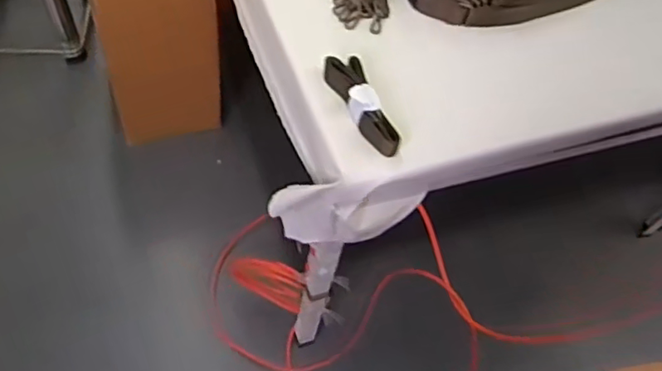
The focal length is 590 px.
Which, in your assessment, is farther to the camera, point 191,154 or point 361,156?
point 191,154

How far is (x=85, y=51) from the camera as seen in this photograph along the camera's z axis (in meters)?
2.064

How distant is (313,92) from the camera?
0.957 meters

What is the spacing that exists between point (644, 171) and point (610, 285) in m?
0.429

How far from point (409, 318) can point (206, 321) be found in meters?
0.607

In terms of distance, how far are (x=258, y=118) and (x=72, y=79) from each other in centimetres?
75.0

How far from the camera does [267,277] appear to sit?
60.16 inches

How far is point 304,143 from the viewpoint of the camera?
41.53 inches

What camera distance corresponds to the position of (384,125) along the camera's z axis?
89.7cm

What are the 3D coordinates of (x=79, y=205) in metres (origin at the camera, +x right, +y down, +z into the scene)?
(-0.734, 0.059, 1.717)

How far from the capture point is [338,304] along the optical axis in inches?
55.80

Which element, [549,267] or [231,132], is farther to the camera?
[549,267]

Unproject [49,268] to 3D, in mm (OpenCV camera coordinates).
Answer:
(-746, 221, 1559)

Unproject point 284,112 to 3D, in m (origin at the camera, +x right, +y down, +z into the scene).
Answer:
(-0.086, -0.137, 1.097)

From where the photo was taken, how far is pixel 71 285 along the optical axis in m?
1.567

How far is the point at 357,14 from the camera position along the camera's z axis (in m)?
1.087

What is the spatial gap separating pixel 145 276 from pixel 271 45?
2.819 ft

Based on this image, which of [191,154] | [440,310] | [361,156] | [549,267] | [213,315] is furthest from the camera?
[549,267]

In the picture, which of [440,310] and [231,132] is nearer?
[440,310]

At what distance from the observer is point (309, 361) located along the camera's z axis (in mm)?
1516

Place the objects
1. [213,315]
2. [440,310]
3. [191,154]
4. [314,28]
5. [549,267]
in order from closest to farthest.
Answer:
1. [314,28]
2. [440,310]
3. [213,315]
4. [191,154]
5. [549,267]

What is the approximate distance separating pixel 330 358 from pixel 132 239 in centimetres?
67.6

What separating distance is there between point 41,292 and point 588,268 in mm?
1728
